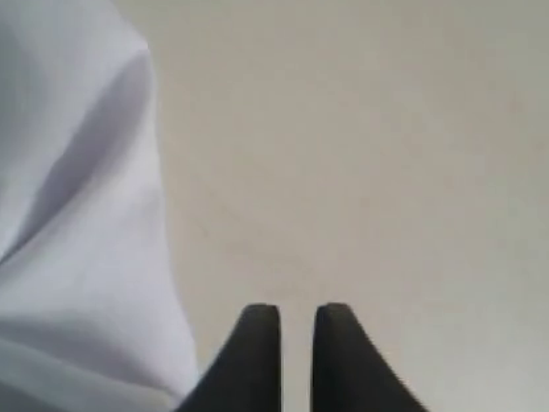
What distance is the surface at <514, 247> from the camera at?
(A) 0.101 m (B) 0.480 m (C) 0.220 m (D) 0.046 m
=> C
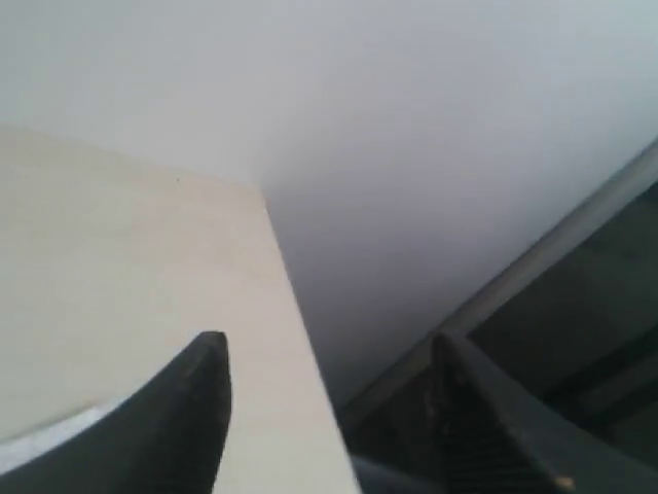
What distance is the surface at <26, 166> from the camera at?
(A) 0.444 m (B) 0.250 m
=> A
